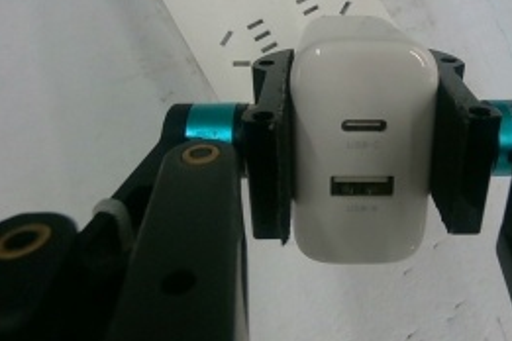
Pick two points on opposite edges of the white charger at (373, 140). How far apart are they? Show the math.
True size ≈ 3.0 cm
Opposite edges: (297, 140), (430, 140)
Size in the image = 430 − 297 = 133 px
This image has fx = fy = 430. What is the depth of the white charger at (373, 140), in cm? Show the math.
Depth = focal length × true size ÷ size in the image = 430 × 3.0 ÷ 133 = 9.7 cm
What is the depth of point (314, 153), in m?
0.098
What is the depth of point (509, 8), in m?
0.235
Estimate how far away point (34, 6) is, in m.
0.216
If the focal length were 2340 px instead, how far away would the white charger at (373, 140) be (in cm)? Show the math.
Depth = focal length × true size ÷ size in the image = 2340 × 3.0 ÷ 133 = 52.8 cm
